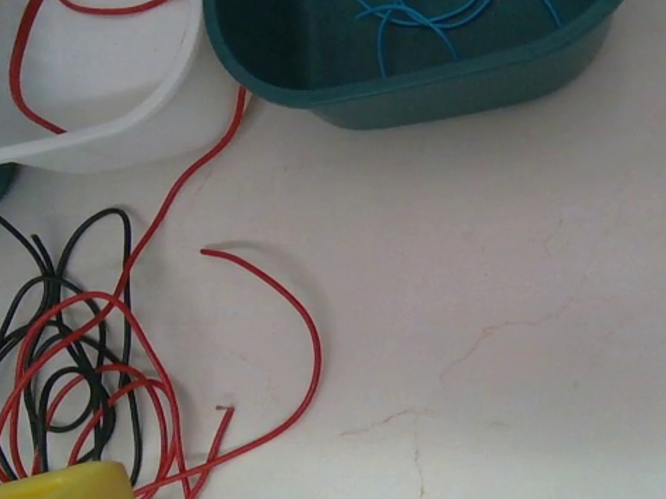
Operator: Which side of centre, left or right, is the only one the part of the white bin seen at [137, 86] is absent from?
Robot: right
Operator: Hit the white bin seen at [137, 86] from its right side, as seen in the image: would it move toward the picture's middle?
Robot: no
